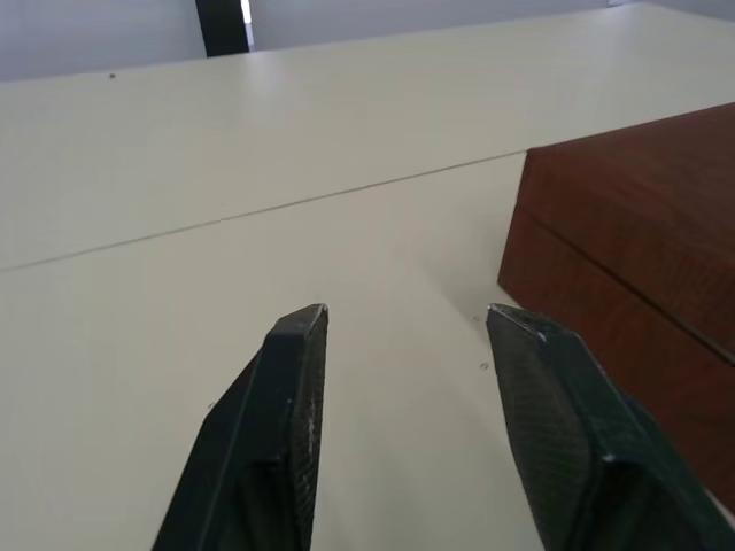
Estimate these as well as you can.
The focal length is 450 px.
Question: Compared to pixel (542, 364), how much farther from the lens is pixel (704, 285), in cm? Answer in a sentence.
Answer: Pixel (704, 285) is more remote from the camera than pixel (542, 364) by 7.4 cm.

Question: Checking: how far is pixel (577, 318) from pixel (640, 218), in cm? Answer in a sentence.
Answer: The distance of pixel (577, 318) from pixel (640, 218) is about 5.4 cm.

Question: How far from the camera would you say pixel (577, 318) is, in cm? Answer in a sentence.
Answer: The depth of pixel (577, 318) is 19.7 cm.

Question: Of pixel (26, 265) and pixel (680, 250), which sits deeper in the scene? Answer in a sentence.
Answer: Measured from the camera, the farther of pixel (26, 265) and pixel (680, 250) is pixel (26, 265).

